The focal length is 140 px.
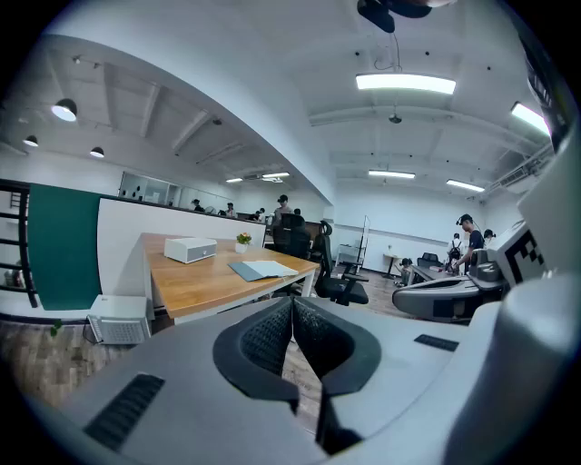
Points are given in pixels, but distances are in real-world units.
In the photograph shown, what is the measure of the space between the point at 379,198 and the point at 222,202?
6499 millimetres

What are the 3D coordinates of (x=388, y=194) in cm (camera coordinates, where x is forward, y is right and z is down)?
(414.3, 342.8, -127.3)

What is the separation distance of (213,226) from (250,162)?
184.84 inches

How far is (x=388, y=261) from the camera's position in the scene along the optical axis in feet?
13.10

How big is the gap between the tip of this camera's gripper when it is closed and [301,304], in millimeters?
16

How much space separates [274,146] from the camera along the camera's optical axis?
1.96 meters

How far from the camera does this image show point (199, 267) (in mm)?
516

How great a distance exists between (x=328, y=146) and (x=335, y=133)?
643 mm

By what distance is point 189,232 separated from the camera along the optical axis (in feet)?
3.63

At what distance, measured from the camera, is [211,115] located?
252.5 cm

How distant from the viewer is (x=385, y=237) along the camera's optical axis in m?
4.12

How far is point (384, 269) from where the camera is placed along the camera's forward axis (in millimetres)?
4031

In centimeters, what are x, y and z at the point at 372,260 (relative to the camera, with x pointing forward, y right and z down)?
(422.9, 281.1, 99.8)

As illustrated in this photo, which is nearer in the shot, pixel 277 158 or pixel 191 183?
pixel 277 158

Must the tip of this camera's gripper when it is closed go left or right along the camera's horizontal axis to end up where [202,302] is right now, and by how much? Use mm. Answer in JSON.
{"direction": "left", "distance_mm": 238}

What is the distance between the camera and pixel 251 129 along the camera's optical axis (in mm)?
1552

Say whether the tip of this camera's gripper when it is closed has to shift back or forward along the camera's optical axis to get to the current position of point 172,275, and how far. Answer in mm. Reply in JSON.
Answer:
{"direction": "forward", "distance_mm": 269}

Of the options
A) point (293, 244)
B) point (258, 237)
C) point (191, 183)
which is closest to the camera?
point (293, 244)

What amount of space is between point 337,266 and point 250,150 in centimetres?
486.9

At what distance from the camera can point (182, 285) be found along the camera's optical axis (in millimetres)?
345

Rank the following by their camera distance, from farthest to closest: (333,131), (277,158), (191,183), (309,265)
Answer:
1. (191,183)
2. (333,131)
3. (277,158)
4. (309,265)

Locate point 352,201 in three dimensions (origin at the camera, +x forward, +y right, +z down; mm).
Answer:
(4659, 2257, -1083)

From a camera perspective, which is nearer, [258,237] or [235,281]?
[235,281]

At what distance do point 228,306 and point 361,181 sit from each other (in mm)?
5389

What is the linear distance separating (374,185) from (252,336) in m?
5.53

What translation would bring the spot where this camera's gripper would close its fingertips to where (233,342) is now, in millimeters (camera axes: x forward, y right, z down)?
(-61, -33, -3)

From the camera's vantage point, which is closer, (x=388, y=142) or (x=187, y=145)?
(x=388, y=142)
